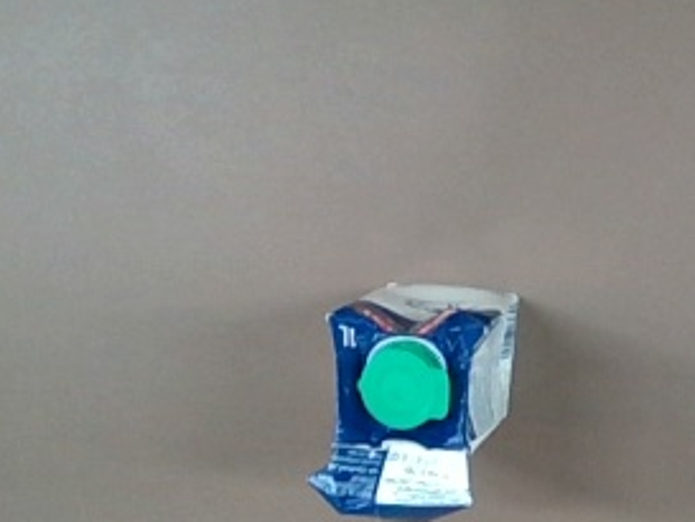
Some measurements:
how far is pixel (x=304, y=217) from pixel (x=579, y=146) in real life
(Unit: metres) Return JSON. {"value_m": 0.163}
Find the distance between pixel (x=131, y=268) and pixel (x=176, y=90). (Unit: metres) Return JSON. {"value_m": 0.107}
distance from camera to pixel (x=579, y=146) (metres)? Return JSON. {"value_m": 0.544}
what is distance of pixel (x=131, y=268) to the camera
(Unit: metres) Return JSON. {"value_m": 0.604}
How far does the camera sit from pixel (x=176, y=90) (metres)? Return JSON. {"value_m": 0.594}
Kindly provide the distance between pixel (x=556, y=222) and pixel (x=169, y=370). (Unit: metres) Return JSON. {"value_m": 0.241}
